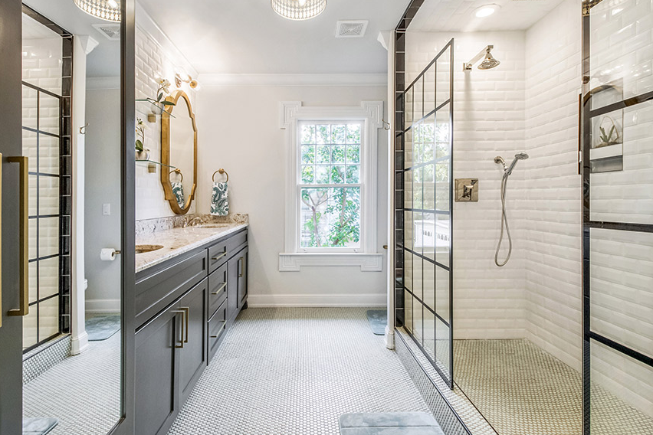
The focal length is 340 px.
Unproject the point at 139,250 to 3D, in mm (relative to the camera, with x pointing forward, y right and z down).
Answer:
(1869, -1038, 181)

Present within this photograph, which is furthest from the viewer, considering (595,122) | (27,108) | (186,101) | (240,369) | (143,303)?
(186,101)

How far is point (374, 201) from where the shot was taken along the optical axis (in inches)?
144

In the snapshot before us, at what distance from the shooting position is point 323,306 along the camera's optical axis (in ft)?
12.1

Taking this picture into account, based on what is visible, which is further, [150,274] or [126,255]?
[150,274]

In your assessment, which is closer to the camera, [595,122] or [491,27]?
[595,122]

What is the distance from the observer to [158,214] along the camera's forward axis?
110 inches

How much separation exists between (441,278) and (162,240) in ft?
5.66

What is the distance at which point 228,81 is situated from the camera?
3.60 meters

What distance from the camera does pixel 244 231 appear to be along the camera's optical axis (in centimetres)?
348

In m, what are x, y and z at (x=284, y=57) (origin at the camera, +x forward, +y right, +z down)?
(3.20, -0.39, -1.51)

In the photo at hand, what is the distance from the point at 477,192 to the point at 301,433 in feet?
6.53

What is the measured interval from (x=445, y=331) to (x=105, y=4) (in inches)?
80.4

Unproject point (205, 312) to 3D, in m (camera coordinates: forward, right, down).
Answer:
(2.10, -0.75, 0.59)

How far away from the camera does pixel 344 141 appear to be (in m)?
3.70

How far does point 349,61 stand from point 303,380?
9.27ft

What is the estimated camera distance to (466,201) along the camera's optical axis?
2.54 meters

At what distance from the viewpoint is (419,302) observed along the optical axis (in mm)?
2263

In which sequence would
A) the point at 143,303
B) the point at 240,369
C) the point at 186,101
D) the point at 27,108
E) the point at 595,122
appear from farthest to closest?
the point at 186,101 → the point at 240,369 → the point at 143,303 → the point at 595,122 → the point at 27,108

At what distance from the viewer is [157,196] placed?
2800 mm

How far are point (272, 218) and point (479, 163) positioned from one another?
2.13 metres

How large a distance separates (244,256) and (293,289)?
2.13 feet
